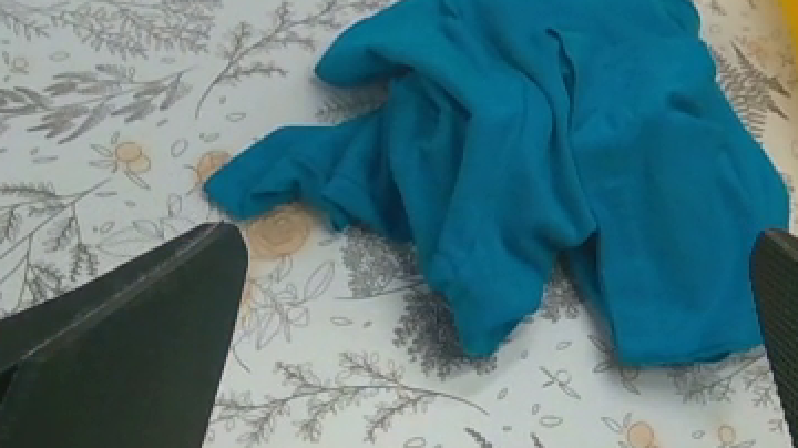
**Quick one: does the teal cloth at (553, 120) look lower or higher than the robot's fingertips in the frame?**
higher

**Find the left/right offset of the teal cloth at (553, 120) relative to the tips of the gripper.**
0.024 m to the right

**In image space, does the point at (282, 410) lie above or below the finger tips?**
below

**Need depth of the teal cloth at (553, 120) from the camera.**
roughly 0.378 m

